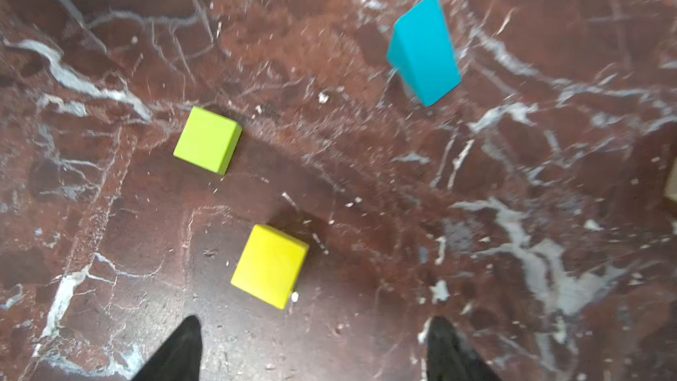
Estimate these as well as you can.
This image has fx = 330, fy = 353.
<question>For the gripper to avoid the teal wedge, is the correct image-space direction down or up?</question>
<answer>Down.</answer>
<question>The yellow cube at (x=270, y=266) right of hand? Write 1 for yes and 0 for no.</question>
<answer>0</answer>
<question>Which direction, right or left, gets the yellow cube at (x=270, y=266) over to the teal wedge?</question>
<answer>Right.</answer>
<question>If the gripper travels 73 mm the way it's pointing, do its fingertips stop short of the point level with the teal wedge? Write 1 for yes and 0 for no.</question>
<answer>1</answer>
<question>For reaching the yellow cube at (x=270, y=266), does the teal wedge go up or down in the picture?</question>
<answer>Down.</answer>
